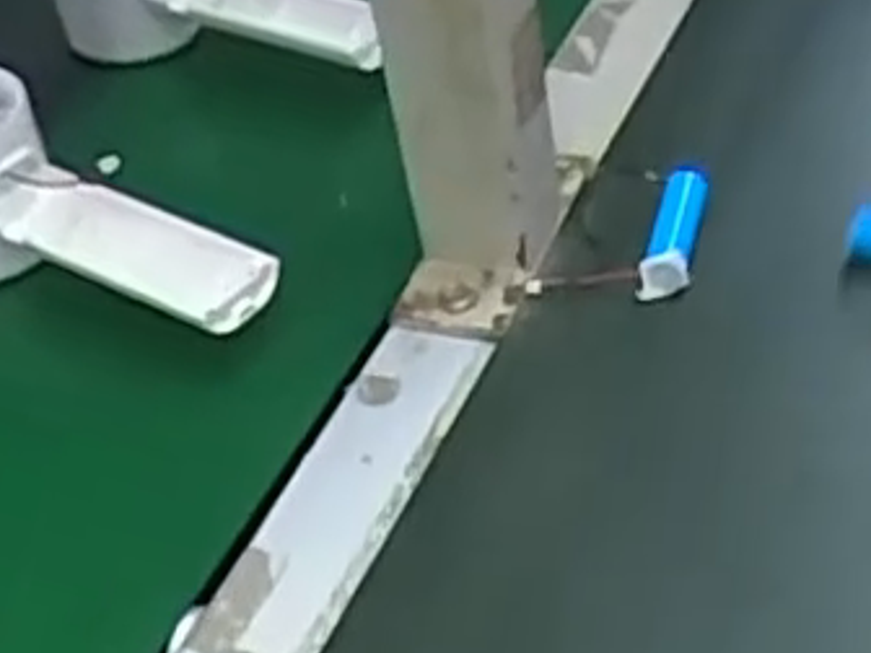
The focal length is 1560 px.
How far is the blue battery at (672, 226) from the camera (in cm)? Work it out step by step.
Endpoints: (686, 167), (658, 301)
Actual span: about 4.5 cm
Span in pixels = sqrt((686 - 658)^2 + (301 - 167)^2) = 137 px
Depth = focal length * actual span / span in pixels = 1560 * 4.5 / 137 = 51.2 cm
